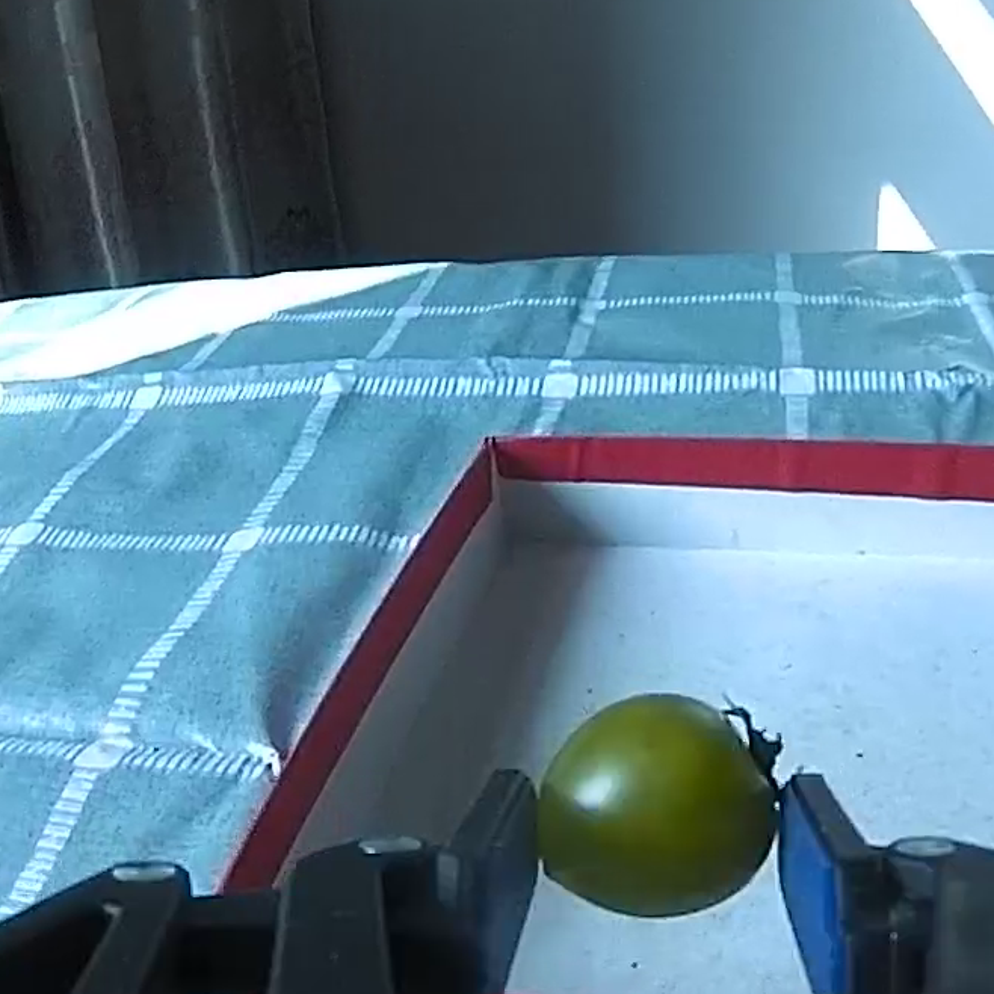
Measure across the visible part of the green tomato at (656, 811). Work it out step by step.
Physical span ≈ 2.9 cm
Opposite edges: (655, 916), (659, 695)
Span in the image = √((659 − 655)² + (916 − 695)²) = 221 px
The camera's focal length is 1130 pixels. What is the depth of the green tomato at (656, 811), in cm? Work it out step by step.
Distance from the camera = focal length × physical span / span in the image = 1130 × 2.9 / 221 = 14.8 cm
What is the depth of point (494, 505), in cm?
32.8
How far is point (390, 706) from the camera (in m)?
0.256
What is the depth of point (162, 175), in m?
1.043
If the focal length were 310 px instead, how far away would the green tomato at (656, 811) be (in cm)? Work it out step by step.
Distance from the camera = focal length × physical span / span in the image = 310 × 2.9 / 221 = 4.1 cm
